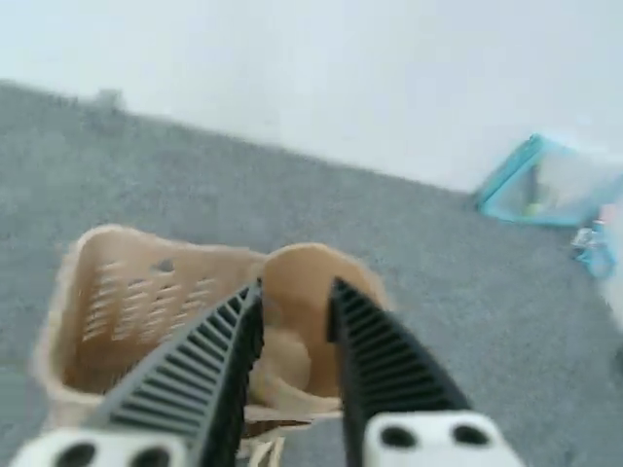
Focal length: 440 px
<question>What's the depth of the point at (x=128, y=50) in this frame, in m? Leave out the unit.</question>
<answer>0.43</answer>
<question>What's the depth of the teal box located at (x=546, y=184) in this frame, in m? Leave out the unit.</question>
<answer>0.65</answer>
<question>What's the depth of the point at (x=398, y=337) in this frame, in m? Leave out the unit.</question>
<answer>0.11</answer>
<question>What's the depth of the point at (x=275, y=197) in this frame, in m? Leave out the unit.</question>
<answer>0.49</answer>
